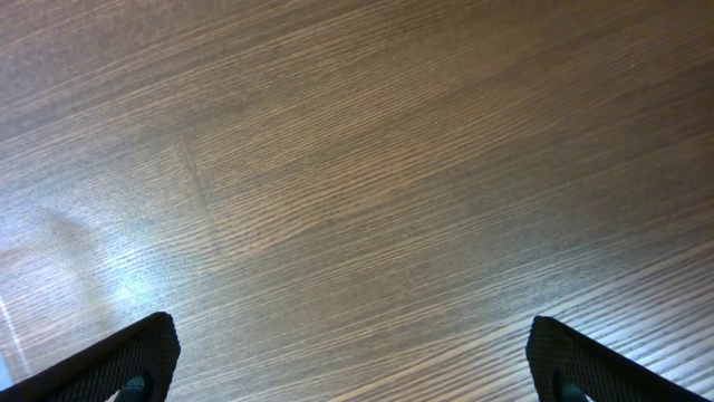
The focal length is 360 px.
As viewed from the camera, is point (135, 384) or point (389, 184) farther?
point (389, 184)

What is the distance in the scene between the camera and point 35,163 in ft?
0.881

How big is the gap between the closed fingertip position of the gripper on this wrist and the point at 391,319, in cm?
17.6

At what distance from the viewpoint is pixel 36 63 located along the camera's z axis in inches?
10.68

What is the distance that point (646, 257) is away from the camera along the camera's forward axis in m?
0.260

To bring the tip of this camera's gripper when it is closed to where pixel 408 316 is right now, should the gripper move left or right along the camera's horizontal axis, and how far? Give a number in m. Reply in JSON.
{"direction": "right", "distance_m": 0.040}

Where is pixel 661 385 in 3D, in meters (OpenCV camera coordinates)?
(0.051, 0.031, 0.060)

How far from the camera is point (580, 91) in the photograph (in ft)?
0.870

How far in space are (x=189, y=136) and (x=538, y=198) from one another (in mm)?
261

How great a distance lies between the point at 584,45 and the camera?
26.7 centimetres

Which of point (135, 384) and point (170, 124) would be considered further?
point (170, 124)

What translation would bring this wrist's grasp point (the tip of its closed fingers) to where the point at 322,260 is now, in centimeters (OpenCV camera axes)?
(-2.2, 0.9, 16.8)

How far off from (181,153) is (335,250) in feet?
0.442

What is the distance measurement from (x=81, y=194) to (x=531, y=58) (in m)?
0.349

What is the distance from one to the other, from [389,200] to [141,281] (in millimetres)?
192

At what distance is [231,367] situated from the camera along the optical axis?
26.1cm

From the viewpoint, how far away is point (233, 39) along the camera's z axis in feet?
0.886

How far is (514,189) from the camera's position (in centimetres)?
26.3

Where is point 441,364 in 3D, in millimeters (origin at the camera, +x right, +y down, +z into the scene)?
(63, 118, 259)

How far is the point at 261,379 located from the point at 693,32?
1.332 ft

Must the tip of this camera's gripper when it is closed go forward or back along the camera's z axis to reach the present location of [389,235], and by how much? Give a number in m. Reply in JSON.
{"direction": "forward", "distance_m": 0.168}

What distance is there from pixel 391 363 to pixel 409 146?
157 millimetres

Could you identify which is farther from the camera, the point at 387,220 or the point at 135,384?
the point at 387,220

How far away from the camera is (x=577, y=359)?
0.245 ft

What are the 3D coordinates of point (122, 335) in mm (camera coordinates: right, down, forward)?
(-49, 29, 76)
